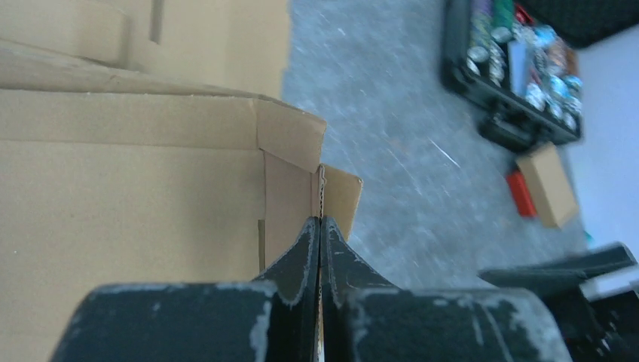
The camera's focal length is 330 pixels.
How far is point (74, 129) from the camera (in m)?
0.203
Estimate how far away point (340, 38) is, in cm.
47.9
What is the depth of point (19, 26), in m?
0.245
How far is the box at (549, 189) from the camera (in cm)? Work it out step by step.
Actual size: about 13.9 cm
Edges: (534, 151), (564, 224)
Apparent size = sqrt((564 - 534)^2 + (224 - 151)^2) = 79 px
Depth = focal length * actual size / apparent size = 330 * 13.9 / 79 = 58.1 cm
